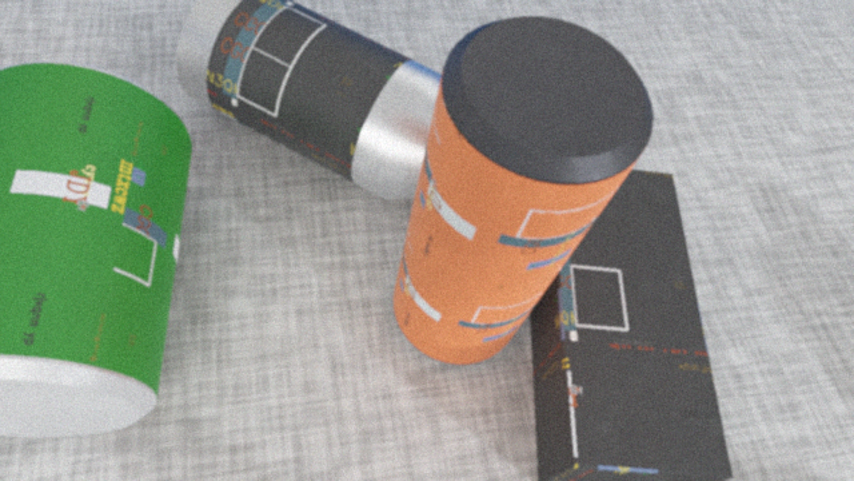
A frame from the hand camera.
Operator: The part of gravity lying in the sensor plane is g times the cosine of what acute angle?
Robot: 59 deg
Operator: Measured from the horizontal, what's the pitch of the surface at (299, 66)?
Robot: 28 deg
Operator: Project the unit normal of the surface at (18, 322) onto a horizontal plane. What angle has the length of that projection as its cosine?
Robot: 76 deg
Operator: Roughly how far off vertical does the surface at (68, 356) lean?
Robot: 55 deg
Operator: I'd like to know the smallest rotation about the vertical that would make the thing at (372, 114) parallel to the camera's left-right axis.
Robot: 28 deg
